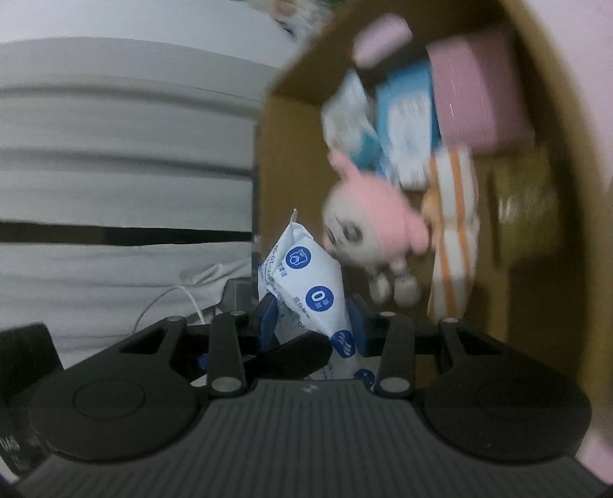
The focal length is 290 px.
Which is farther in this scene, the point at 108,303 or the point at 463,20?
the point at 108,303

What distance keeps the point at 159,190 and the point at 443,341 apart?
1.35m

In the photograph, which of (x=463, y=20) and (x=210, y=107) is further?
(x=210, y=107)

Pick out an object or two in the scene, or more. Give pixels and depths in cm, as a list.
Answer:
- plush toy (372,218): 22.5 cm
- box (544,238): 12.6 cm

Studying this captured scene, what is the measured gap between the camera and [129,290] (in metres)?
1.08

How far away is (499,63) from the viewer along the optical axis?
5.49 inches

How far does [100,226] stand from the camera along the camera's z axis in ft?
3.38

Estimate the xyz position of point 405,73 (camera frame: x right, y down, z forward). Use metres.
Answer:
(0.089, -0.155, 0.223)

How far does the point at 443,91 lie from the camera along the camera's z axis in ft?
0.60

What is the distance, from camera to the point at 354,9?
6.36 inches

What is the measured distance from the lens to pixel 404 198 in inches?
9.51

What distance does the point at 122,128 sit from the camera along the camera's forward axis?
3.540 feet

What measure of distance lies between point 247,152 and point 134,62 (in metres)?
0.81

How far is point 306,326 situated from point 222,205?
1.30 metres

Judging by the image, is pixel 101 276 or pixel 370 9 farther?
pixel 101 276

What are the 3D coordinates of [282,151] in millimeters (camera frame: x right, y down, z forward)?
(-33, -101, 318)

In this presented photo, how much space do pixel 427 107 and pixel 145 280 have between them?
1281 millimetres

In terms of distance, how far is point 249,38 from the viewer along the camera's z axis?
123.4 cm
